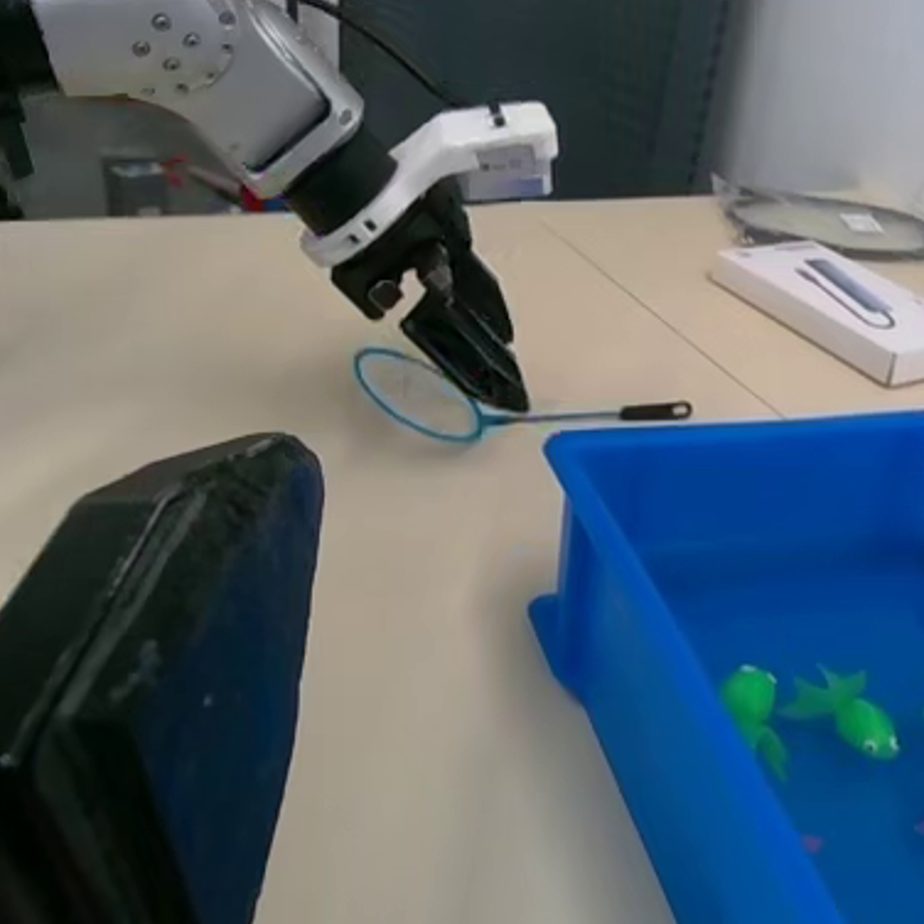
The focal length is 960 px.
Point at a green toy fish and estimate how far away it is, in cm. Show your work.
Location: (863, 726)
Edge pixels: (798, 682), (893, 728)
Apparent span = √((893 − 798)² + (728 − 682)²) = 106 px
Real span ≈ 3.5 cm
Distance = focal length × real span ÷ apparent span = 960 × 3.5 ÷ 106 = 31.7 cm
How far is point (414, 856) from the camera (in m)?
0.271
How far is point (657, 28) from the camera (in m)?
0.921
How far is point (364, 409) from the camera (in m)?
0.474
